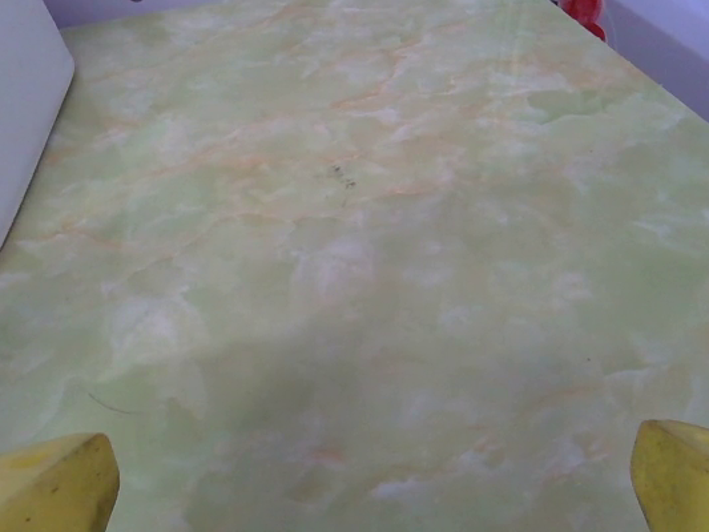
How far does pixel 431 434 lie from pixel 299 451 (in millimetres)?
41

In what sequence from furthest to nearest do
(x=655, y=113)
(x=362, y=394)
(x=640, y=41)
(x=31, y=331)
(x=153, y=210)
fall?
1. (x=640, y=41)
2. (x=655, y=113)
3. (x=153, y=210)
4. (x=31, y=331)
5. (x=362, y=394)

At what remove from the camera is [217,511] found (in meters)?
0.152

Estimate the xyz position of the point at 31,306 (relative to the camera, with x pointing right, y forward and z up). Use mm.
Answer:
(-127, 204, -16)

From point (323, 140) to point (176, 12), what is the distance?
19.8cm

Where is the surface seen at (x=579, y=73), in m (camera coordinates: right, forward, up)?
(0.129, 0.291, 0.110)

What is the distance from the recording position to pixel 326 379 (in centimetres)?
17.7

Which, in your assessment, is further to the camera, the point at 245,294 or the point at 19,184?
the point at 19,184

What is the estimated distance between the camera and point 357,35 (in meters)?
0.332

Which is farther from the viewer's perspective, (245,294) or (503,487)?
(245,294)

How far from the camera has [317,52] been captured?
0.321 metres

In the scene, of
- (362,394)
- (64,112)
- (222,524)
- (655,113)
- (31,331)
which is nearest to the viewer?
(222,524)

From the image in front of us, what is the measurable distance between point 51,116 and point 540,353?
0.876 ft

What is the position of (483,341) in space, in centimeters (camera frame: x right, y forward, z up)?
(4.6, 18.3, -2.7)

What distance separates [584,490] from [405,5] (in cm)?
32.4

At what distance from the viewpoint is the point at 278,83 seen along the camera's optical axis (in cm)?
30.0

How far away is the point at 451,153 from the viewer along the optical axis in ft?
0.820

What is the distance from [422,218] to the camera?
22.3cm

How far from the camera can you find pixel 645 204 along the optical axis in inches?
8.73

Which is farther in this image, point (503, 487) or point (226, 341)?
point (226, 341)

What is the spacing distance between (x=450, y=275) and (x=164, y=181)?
143 millimetres

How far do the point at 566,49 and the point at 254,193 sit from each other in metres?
0.212

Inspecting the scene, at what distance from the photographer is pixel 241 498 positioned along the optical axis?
0.506 ft
